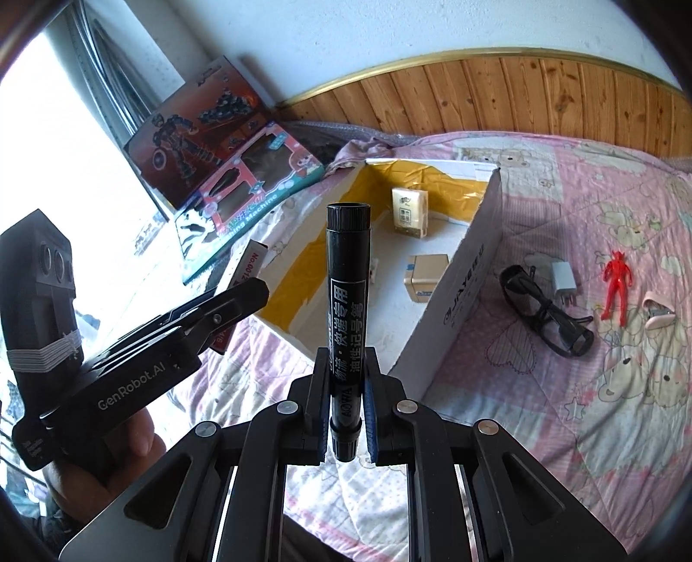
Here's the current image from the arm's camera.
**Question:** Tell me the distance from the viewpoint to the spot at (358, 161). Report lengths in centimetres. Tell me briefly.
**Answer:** The z-distance from the camera to the spot at (358, 161) is 60.5 centimetres.

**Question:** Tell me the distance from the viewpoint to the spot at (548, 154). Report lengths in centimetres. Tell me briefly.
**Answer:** The z-distance from the camera to the spot at (548, 154) is 39.3 centimetres.

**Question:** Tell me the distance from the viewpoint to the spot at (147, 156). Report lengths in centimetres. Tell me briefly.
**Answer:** The z-distance from the camera to the spot at (147, 156) is 60.7 centimetres.

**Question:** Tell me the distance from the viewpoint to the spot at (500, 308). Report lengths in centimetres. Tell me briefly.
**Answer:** The z-distance from the camera to the spot at (500, 308) is 28.9 centimetres.

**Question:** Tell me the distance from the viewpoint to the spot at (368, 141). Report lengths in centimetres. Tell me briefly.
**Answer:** The z-distance from the camera to the spot at (368, 141) is 66.9 centimetres.

